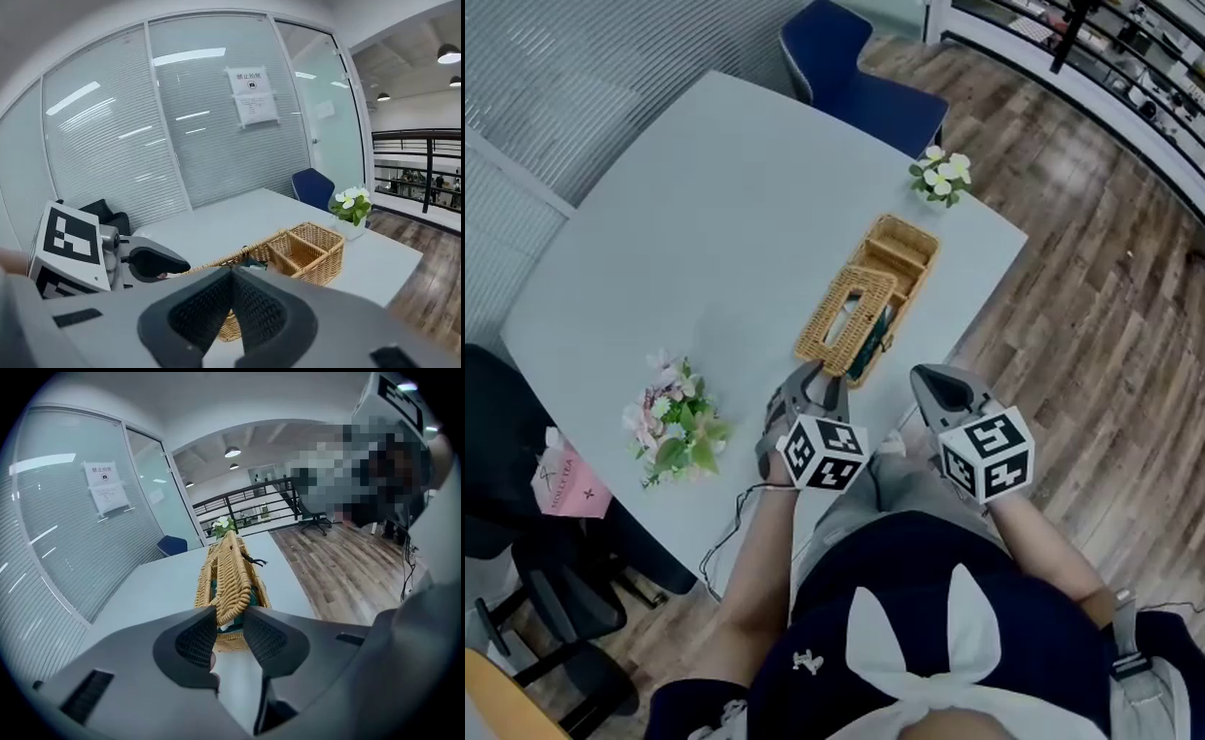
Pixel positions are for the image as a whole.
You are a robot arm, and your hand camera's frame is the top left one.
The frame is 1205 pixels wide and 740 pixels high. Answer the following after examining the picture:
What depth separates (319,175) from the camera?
43.80 inches

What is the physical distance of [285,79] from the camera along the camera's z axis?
1.113 metres

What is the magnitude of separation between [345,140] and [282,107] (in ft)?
3.174

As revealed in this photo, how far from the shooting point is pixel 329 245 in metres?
0.294

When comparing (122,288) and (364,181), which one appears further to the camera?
(364,181)

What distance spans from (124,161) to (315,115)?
1.732 m

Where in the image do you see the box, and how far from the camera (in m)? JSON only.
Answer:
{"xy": [311, 249], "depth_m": 0.271}

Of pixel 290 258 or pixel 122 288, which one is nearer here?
pixel 122 288

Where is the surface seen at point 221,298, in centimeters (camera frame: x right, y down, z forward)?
(-0.6, 8.0, 8.5)

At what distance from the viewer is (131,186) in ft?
3.108

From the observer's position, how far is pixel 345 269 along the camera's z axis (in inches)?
10.24

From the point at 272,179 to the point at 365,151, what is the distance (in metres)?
1.400

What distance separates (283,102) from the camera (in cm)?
113.2

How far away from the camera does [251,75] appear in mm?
1037

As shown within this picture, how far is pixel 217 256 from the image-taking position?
1.477ft

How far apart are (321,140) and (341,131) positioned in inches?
14.87

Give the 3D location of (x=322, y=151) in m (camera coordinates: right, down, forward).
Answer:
(0.950, -0.345, 1.378)

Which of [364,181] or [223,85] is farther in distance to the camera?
[364,181]
